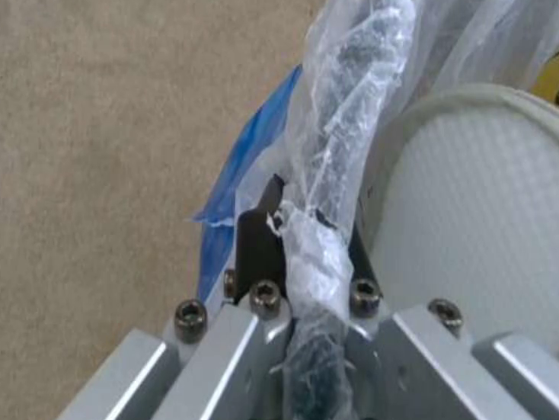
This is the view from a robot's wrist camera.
What is the Euclidean distance between the surface at (x=169, y=168) and the surface at (x=208, y=171) in centimeters? Number only.
Answer:
4.9
How distant is the surface at (x=23, y=59) from the surface at (x=58, y=24) in centimeters? Number only.
Answer:
6.0
The surface at (x=58, y=24): less than 90 cm from camera?
Answer:
yes
